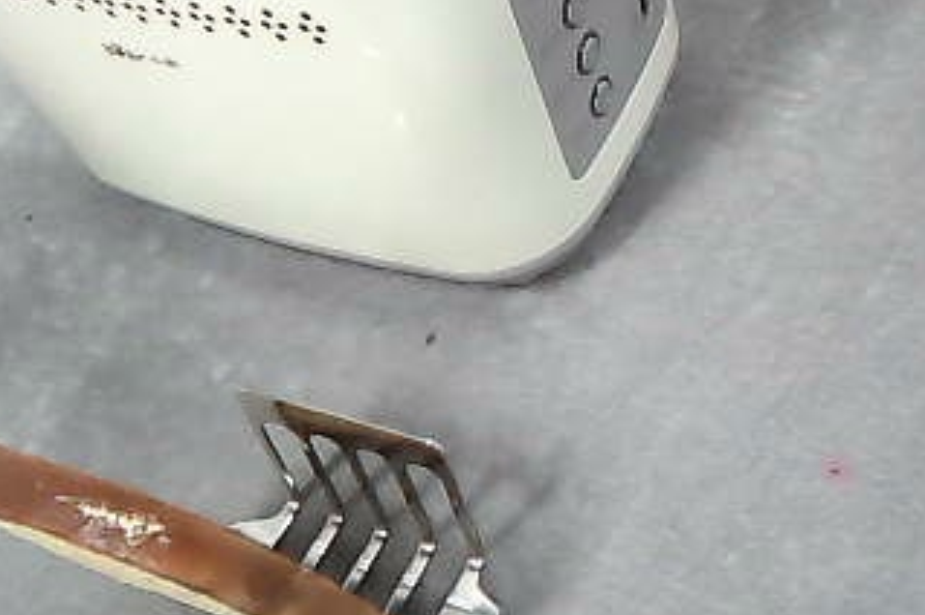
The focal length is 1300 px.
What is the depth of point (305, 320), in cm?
50.9
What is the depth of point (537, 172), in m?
0.432
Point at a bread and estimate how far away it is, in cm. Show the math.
Location: (111, 526)
Edge pixels: (172, 595), (204, 517)
Apparent size = √((204 - 172)² + (595 - 517)²) = 84 px
Physical size ≈ 2.0 cm
Depth = focal length · physical size / apparent size = 1300 · 2.0 / 84 = 31.0 cm
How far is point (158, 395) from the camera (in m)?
0.511
